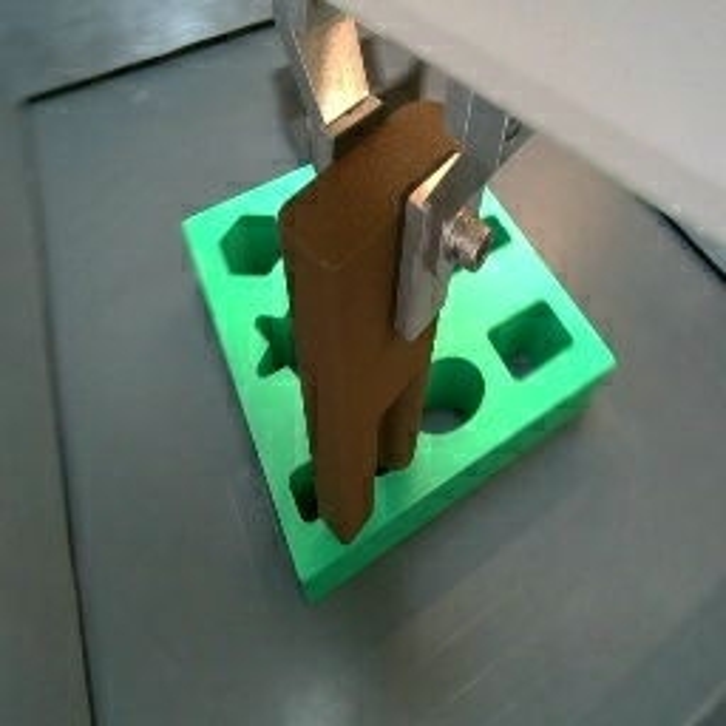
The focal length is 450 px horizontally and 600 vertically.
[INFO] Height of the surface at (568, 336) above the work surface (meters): 0.048
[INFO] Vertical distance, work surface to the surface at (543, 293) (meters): 0.050
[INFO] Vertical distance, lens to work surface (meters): 0.294
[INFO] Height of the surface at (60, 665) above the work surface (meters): 0.016
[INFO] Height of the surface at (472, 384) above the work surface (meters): 0.036
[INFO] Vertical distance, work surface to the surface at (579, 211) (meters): 0.000
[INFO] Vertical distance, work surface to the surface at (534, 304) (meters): 0.047
